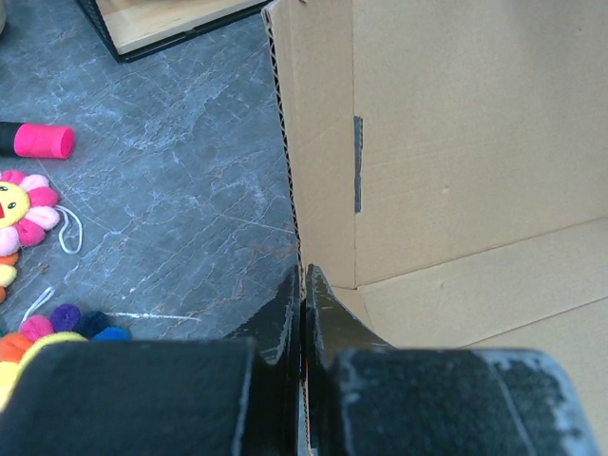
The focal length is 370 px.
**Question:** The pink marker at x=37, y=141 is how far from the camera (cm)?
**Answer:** 26.9 centimeters

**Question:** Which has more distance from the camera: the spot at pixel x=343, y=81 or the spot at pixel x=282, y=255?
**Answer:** the spot at pixel x=282, y=255

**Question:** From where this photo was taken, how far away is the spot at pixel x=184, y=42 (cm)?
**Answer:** 34.4 centimeters

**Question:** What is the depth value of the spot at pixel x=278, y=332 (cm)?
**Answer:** 8.6 centimeters

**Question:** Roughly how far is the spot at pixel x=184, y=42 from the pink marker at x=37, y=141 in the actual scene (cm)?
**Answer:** 15.6 centimeters

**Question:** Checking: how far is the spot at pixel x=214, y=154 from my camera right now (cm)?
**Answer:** 29.8 centimeters

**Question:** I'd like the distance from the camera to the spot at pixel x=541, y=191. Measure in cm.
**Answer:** 25.6 centimeters

